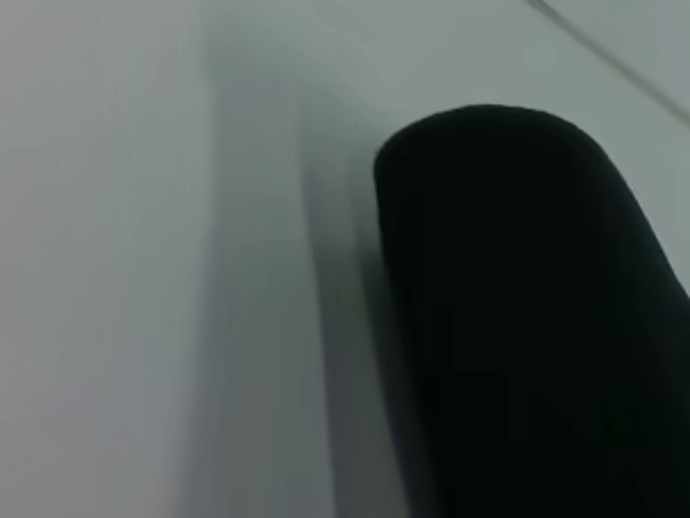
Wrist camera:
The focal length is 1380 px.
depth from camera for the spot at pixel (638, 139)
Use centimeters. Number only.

36.7

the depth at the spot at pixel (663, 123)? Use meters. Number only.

0.385

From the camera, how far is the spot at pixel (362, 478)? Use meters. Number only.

0.222

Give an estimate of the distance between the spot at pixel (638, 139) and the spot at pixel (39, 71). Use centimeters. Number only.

20.4

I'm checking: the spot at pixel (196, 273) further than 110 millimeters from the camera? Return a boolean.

true

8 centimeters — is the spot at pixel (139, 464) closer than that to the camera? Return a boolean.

false

